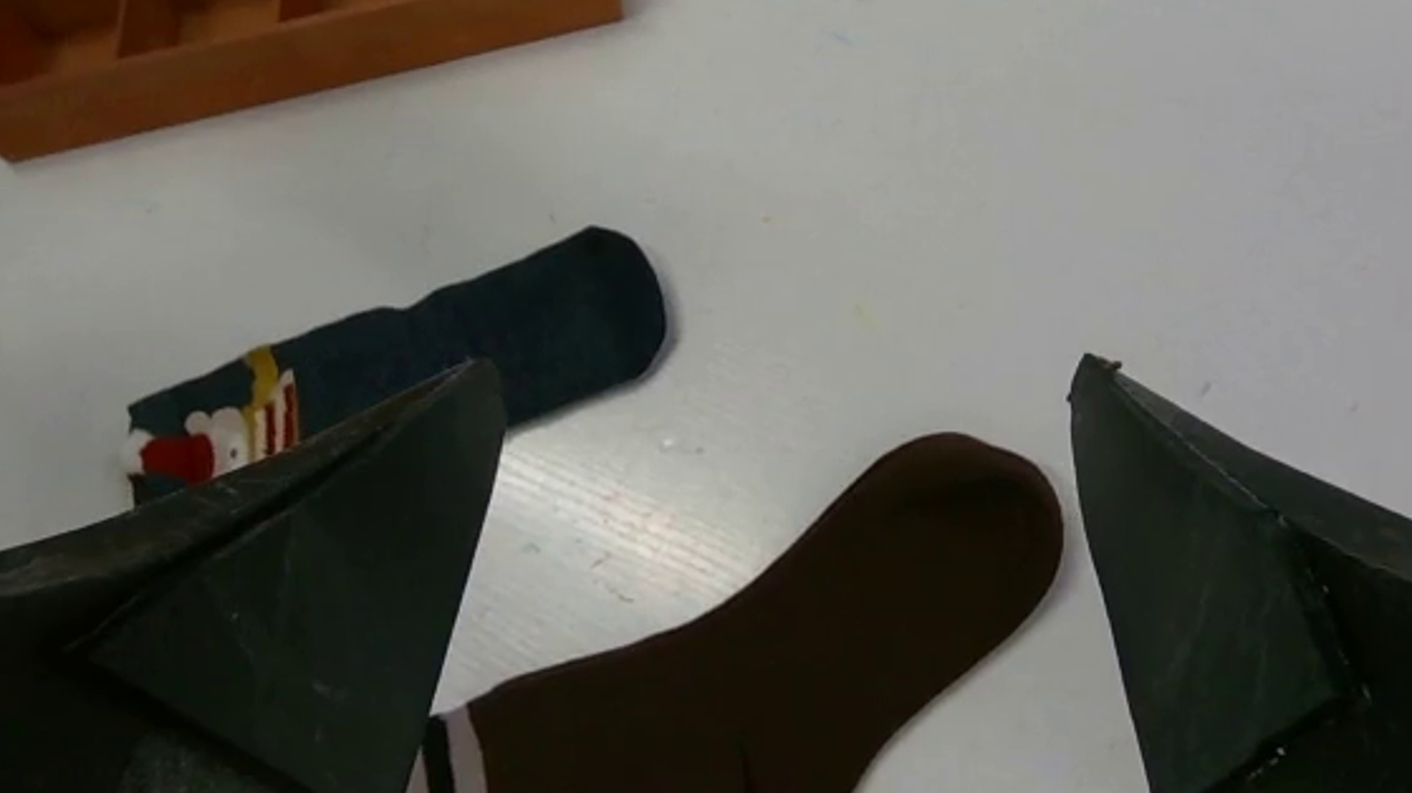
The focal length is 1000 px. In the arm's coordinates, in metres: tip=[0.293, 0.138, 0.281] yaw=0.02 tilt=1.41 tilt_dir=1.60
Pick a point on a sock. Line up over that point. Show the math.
Sock: pixel (569, 321)
Going straight down, the gripper lands at: (866, 671)
Offset right in the image ≈ -0.133 m
Offset up in the image ≈ 0.151 m
Image right, in the arm's axes = (cos(yaw), sin(yaw)) = (cos(0.02), sin(0.02)) = (1.000, 0.020)
Image up, in the arm's axes = (-sin(yaw), cos(yaw)) = (-0.020, 1.000)
Move = offset right × image right + offset up × image up = -0.133 × (1.000, 0.020) + 0.151 × (-0.020, 1.000) = (-0.136, 0.148) m
Target = tip + move = (0.293, 0.138) + (-0.136, 0.148) = (0.157, 0.286) m
Length of the move = √((-0.136)² + 0.148²) = 0.201 m
Lined up already (within 0.02 m)? 0.201 ≥ 0.02, so no
